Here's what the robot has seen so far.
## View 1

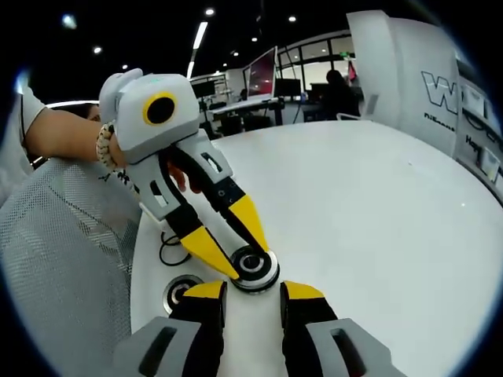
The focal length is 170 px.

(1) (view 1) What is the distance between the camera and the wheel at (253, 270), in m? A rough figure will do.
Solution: 0.12 meters.
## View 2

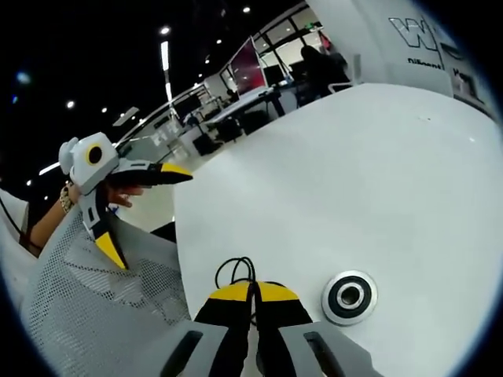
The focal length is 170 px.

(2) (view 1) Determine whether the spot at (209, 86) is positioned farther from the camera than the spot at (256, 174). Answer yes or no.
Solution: Yes.
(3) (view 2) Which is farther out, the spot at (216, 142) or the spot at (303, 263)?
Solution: The spot at (216, 142).
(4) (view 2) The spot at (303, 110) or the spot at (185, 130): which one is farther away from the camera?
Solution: The spot at (185, 130).
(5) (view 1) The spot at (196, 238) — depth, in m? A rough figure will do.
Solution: 0.11 meters.
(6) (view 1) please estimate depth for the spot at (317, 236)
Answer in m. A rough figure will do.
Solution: 0.16 meters.
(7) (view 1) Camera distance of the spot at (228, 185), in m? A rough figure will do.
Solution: 0.13 meters.
